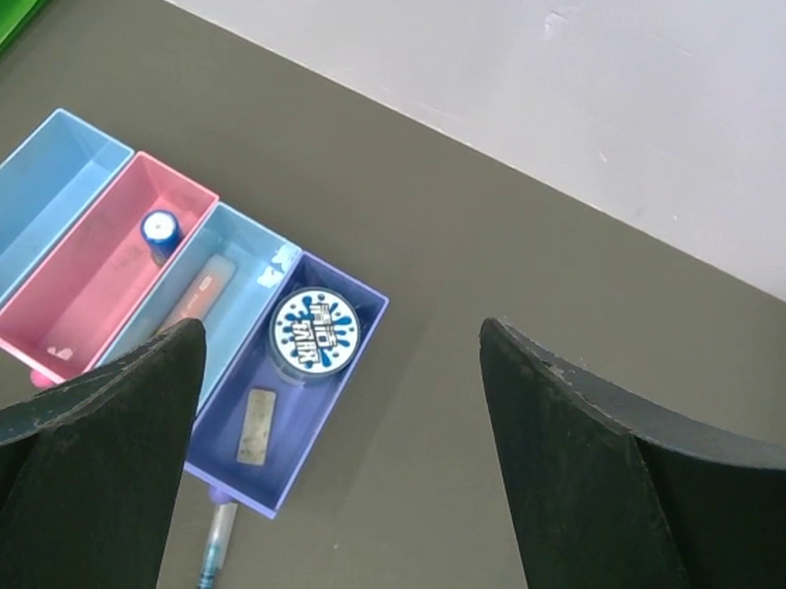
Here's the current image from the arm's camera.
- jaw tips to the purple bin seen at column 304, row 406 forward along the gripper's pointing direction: 10.8 centimeters
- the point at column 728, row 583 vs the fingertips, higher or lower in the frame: lower
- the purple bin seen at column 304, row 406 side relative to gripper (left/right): left
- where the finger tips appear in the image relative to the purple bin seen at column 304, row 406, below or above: above
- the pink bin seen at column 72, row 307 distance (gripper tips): 36.2 centimeters
